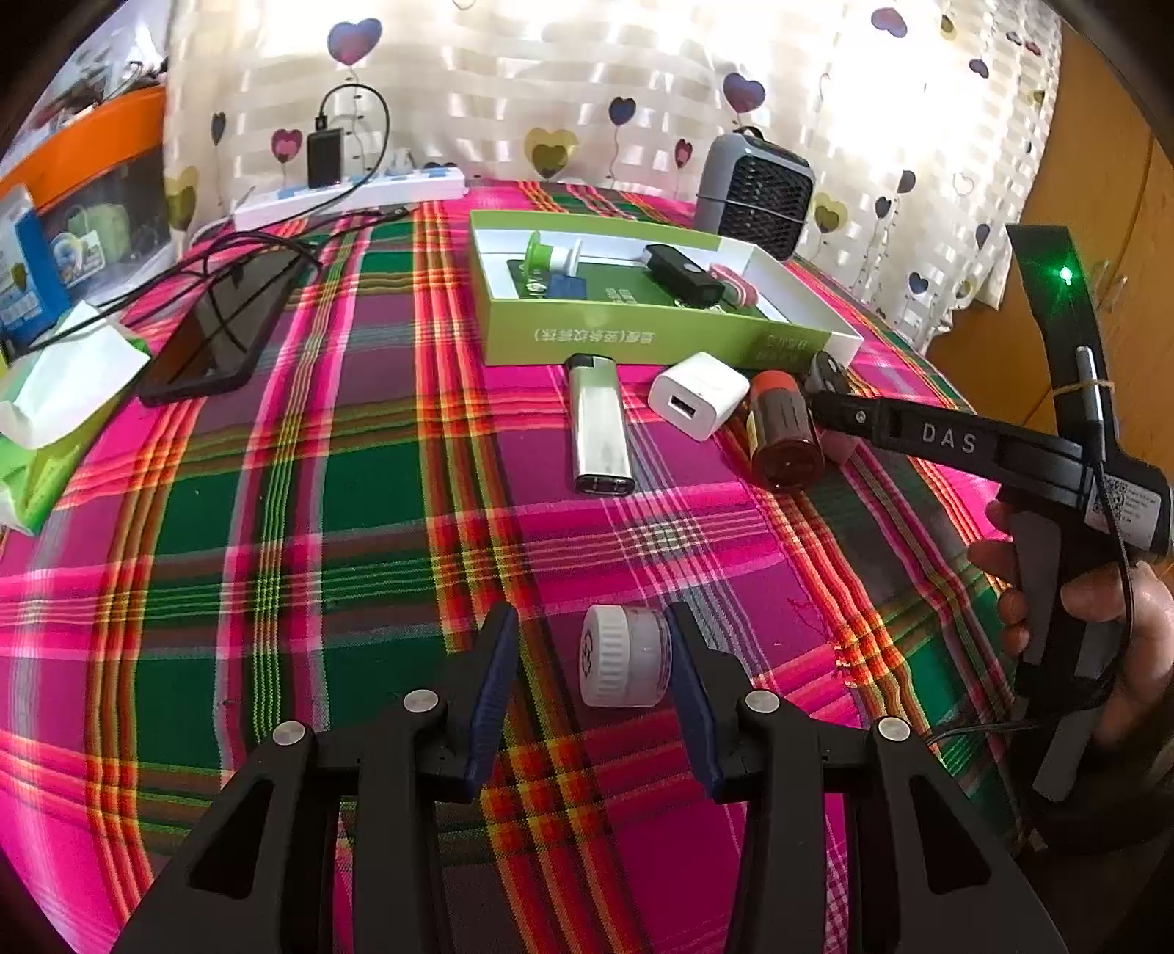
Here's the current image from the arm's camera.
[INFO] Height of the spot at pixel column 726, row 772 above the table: 2 inches
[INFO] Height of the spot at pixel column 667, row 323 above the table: 1 inch
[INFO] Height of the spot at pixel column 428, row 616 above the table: 0 inches
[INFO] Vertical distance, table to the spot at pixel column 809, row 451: 1 inch
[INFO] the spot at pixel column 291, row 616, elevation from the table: 0 inches
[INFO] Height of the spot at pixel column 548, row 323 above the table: 1 inch
